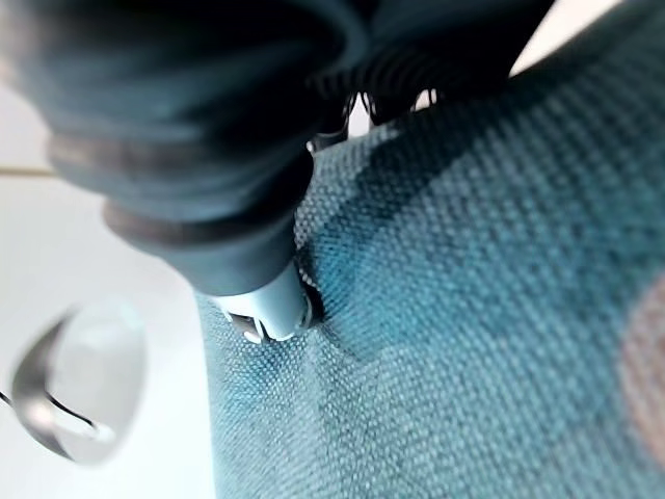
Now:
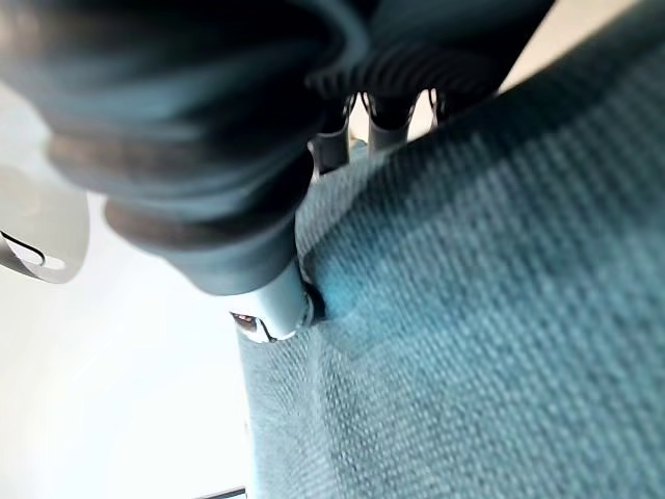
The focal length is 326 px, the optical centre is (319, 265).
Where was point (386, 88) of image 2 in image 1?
on the gripper
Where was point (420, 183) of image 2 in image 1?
moved
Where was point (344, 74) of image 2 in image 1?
on the gripper
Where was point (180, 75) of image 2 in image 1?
on the gripper
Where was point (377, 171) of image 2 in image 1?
on the gripper
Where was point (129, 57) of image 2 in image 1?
on the gripper
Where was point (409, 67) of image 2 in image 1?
on the gripper
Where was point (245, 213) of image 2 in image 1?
on the gripper
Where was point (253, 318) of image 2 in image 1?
on the gripper
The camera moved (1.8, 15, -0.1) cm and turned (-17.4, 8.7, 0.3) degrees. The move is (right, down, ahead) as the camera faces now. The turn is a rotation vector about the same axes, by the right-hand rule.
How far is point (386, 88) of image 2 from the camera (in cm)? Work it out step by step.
Same point in image 1: it moves with the camera, so can't triangulate
Estimated depth ≈ 7.7 cm
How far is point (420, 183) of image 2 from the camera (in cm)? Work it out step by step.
Same point in image 1: it moved, so can't triangulate
Estimated depth ≈ 8.4 cm
